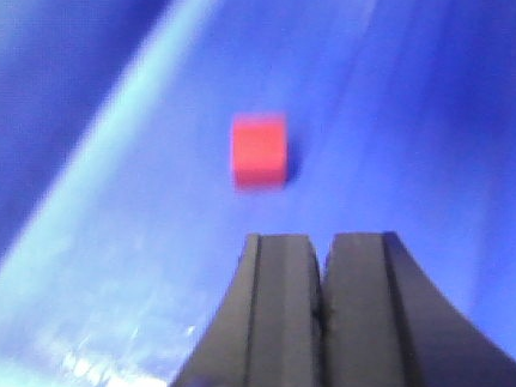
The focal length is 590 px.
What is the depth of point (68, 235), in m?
0.386
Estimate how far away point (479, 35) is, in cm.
50.7
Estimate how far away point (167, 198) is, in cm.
40.4
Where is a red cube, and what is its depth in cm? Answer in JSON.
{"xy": [260, 135], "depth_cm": 38.9}
